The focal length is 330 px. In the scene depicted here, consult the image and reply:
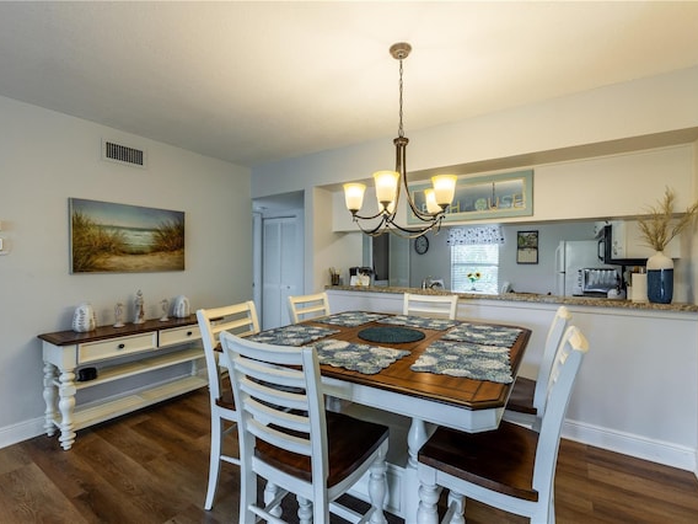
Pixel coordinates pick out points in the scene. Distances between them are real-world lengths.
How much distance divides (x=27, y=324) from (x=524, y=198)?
3.90 meters

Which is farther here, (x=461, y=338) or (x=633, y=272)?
(x=633, y=272)

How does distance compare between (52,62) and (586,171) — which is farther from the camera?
(586,171)

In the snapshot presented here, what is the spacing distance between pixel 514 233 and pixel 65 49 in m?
5.33

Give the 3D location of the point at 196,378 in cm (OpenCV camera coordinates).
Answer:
(-152, 116, 335)

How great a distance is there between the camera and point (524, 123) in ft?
7.84

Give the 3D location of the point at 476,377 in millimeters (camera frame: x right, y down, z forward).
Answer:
(498, 447, 1268)

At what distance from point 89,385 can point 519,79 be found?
367 cm

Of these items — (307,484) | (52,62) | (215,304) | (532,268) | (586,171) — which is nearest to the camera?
(307,484)

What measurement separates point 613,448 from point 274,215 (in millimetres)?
4540

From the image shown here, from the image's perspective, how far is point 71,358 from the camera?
2347 mm

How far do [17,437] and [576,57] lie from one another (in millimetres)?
4411

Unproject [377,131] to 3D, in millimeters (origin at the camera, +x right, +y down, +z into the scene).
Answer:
(260, -1155, 2897)

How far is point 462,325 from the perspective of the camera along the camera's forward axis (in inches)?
85.8

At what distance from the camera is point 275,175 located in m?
3.86

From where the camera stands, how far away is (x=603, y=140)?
2.12 m

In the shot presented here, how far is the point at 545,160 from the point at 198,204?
3.31m

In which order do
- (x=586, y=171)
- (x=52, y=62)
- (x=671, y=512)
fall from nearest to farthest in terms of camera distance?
1. (x=671, y=512)
2. (x=52, y=62)
3. (x=586, y=171)

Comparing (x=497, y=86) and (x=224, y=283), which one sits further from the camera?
(x=224, y=283)

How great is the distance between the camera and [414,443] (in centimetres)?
142

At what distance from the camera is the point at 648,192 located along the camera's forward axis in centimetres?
220

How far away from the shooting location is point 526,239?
198 inches

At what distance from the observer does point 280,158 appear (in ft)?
12.2
